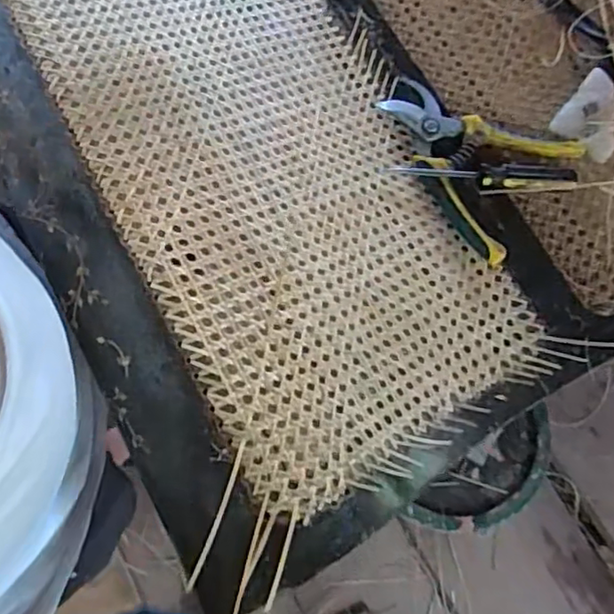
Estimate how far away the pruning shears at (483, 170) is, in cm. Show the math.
Opposite edges: (399, 78), (498, 269)
True size across the line of sight ~ 20.0 cm
Size in the image = sqrt((498 - 399)**2 + (269 - 78)**2) = 215 px
Focal length ~ 600 px
Distance from the camera = focal length * true size / size in the image = 600 * 20.0 / 215 = 55.8 cm
